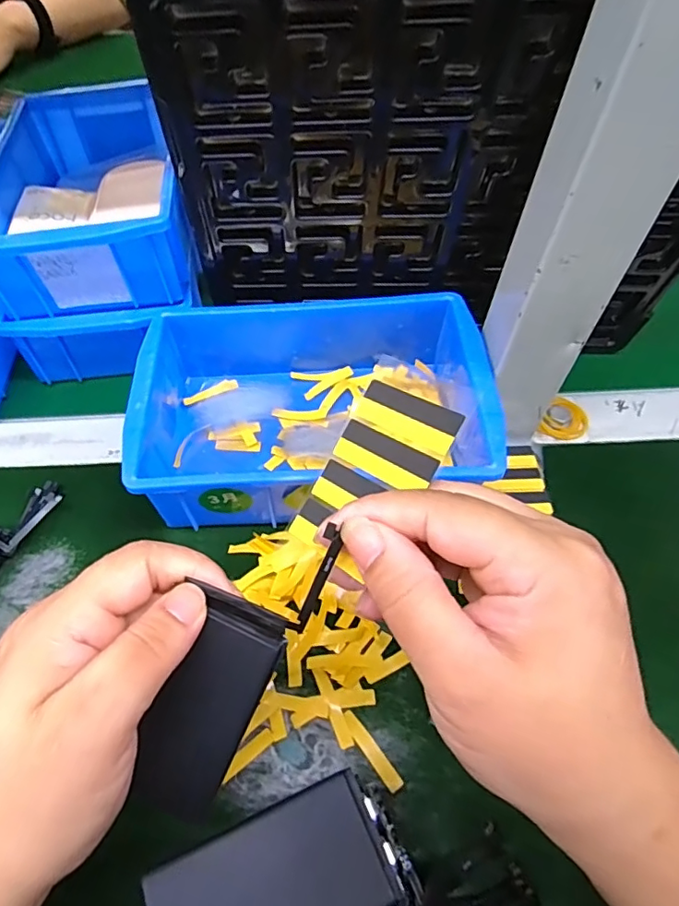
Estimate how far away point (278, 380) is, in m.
0.297
